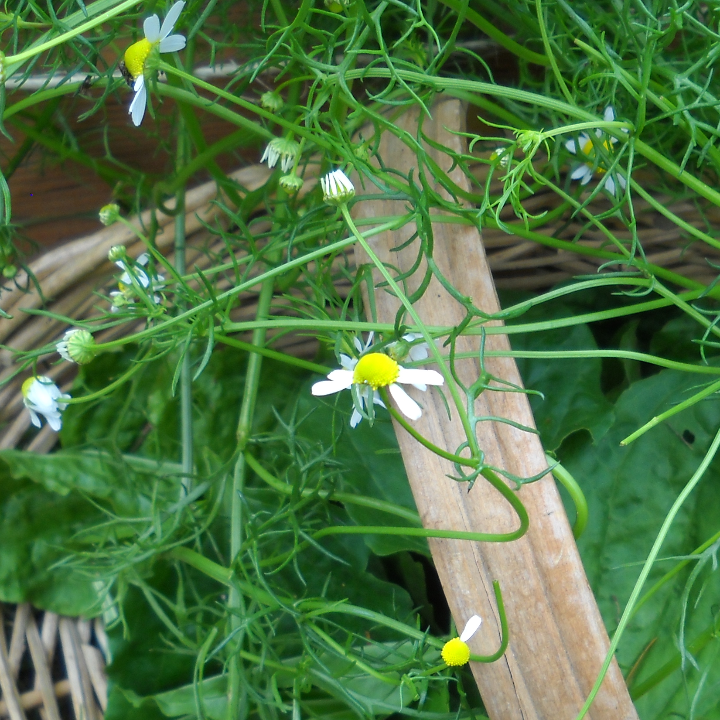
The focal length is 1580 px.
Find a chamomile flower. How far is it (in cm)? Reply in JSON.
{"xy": [379, 379], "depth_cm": 35.4}
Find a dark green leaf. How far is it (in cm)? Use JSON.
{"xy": [20, 525], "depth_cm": 53.1}
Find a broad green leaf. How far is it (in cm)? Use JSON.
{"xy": [701, 576], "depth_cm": 48.7}
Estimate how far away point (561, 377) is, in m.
0.512
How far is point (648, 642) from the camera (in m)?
0.473
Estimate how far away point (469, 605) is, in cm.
39.9
